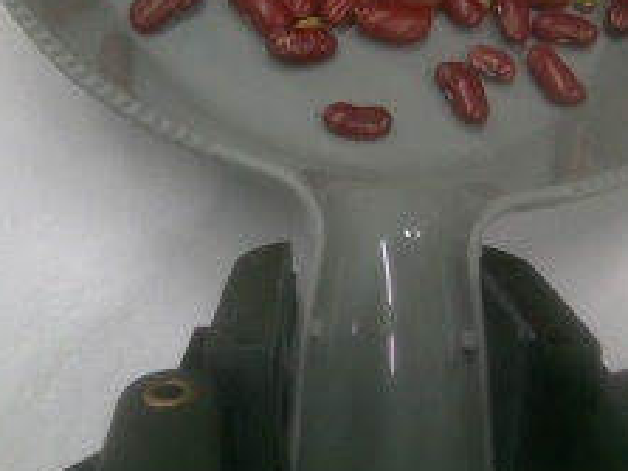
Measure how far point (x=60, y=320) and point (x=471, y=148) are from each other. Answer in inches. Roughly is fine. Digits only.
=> 4
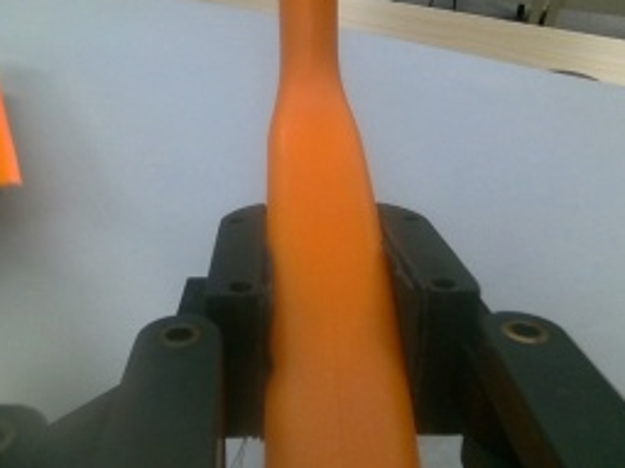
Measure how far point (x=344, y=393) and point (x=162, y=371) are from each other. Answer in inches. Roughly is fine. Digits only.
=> 1
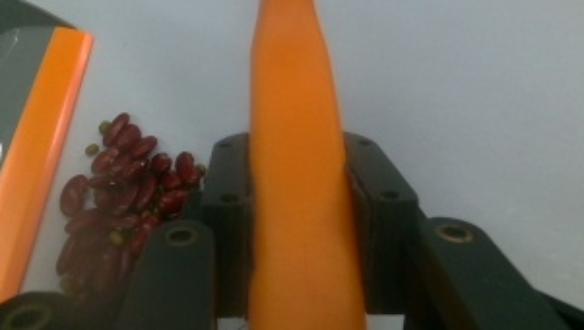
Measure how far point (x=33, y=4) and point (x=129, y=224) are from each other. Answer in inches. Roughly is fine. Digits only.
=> 5
